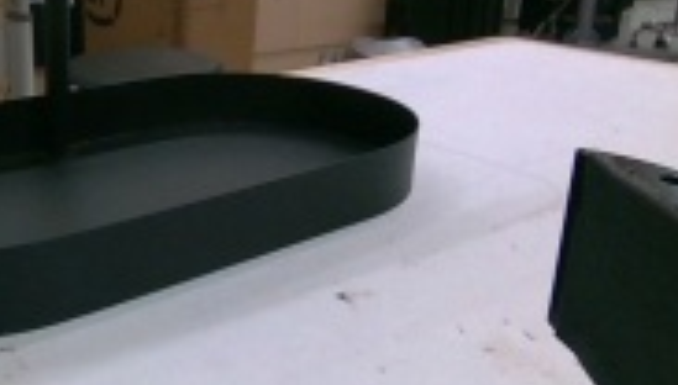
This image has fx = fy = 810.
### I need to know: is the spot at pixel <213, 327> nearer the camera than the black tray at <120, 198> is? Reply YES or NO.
YES

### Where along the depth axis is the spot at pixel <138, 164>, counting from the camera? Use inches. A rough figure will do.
15 inches

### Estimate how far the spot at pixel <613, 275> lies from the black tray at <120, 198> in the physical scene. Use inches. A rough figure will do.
11 inches

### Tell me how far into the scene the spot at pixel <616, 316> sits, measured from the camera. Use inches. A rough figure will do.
4 inches

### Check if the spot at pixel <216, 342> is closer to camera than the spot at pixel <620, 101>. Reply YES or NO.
YES

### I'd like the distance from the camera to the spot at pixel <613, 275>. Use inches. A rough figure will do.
4 inches

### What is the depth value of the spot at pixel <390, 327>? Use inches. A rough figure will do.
11 inches

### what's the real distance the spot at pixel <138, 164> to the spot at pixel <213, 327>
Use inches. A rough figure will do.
6 inches

